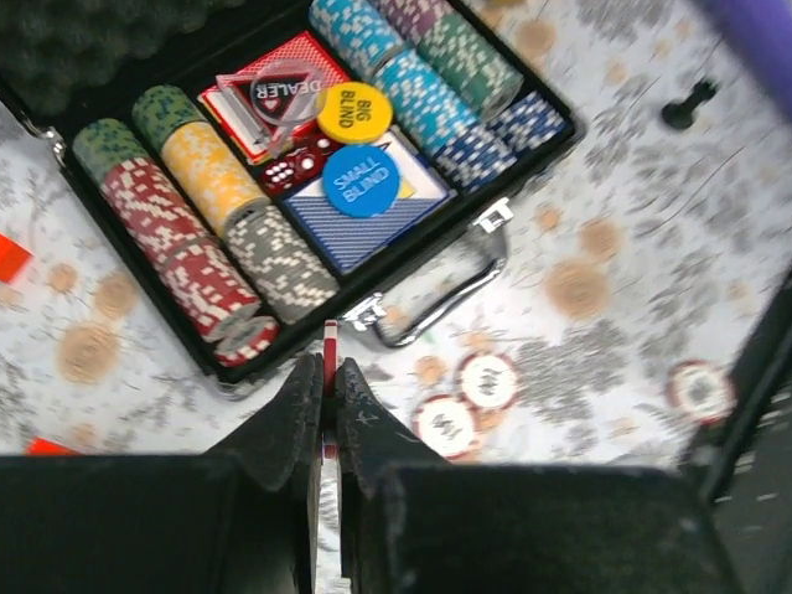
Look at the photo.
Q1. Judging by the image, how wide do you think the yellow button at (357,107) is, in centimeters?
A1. 4.8 cm

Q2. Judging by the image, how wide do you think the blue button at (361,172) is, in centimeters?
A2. 4.9 cm

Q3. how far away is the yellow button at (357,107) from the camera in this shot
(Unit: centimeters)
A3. 35.2 cm

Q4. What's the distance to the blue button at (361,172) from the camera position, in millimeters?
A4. 341 mm

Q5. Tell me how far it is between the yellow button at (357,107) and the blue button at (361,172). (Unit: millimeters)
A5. 47 mm

